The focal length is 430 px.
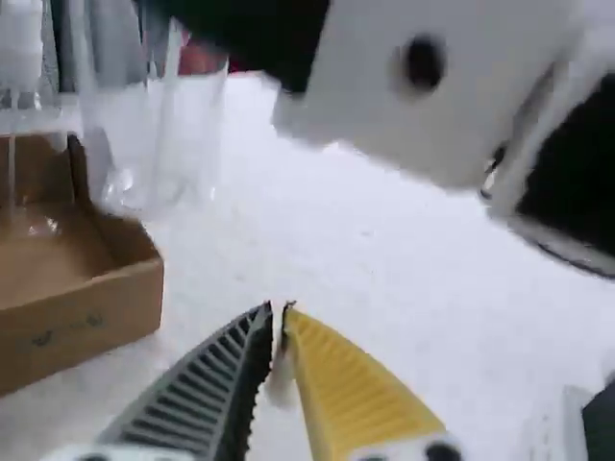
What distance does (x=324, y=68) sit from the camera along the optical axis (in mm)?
83

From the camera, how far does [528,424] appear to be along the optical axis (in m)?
0.26

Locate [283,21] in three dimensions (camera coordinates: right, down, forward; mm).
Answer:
(-5, -40, 82)

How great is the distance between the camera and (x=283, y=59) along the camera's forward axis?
0.278 feet

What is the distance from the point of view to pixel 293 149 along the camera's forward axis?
48.3 cm

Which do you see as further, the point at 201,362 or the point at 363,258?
the point at 363,258

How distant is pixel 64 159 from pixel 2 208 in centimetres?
5.5

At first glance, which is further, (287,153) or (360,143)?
(287,153)

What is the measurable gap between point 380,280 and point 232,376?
245 mm

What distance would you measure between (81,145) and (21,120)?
0.05 metres

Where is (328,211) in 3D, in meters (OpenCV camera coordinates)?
(0.018, -0.019, 0.396)

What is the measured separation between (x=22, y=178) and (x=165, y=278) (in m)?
0.12

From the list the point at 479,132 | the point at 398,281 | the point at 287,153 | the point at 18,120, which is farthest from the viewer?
the point at 287,153

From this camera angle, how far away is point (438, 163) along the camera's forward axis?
0.08 meters

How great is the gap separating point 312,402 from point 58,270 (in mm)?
251

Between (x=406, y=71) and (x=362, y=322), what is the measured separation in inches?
9.33

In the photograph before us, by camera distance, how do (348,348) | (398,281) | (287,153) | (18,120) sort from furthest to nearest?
1. (287,153)
2. (398,281)
3. (18,120)
4. (348,348)

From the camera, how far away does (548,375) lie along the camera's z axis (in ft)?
0.94

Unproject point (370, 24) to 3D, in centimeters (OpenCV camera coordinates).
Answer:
(1.1, -3.6, 7.6)

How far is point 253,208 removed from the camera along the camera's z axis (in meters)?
0.38

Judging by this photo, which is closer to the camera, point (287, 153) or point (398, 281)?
point (398, 281)

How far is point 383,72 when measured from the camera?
0.260ft

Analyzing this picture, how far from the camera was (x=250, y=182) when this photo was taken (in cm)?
41.2
